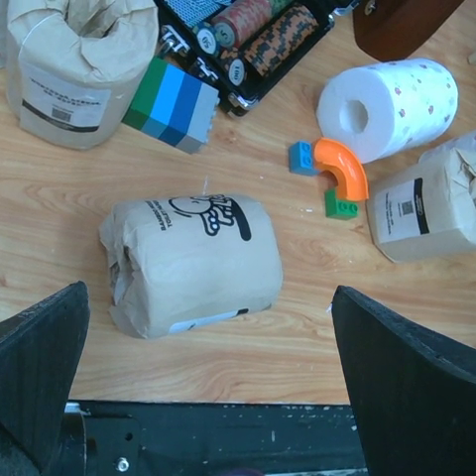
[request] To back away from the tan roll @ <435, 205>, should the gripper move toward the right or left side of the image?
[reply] Left
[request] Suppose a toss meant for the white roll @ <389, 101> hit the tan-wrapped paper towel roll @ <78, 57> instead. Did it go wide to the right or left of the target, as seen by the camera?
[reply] Left
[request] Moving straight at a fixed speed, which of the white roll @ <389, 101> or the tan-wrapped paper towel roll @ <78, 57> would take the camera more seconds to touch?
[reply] The white roll
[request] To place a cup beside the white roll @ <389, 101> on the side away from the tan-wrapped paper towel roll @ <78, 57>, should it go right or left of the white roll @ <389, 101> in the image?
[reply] Right
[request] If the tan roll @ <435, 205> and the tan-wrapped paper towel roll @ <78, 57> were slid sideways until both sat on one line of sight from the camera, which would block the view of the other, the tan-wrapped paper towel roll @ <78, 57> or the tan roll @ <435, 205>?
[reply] The tan-wrapped paper towel roll
